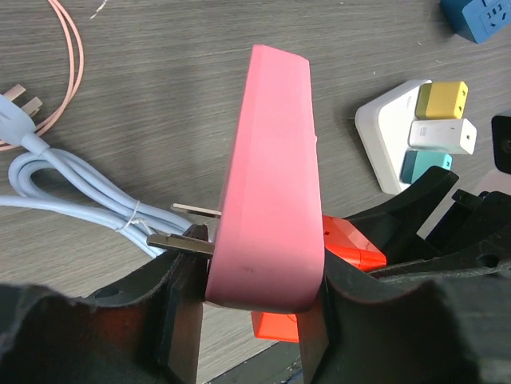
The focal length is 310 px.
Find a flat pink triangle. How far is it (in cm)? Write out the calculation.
Pixel: (271, 177)
Opposite edges: (229, 173), (319, 188)
Size in the image = sqrt((319 - 229)^2 + (188 - 173)^2) = 91 px
Real size: about 3.2 cm
Depth = focal length * real size / size in the image = 310 * 3.2 / 91 = 10.9 cm
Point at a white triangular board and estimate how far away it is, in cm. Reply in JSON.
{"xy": [383, 141], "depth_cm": 35.0}
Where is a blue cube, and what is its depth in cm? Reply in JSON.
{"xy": [480, 20], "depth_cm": 39.2}
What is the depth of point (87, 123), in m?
0.252
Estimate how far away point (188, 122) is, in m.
0.291
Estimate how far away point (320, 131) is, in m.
0.364
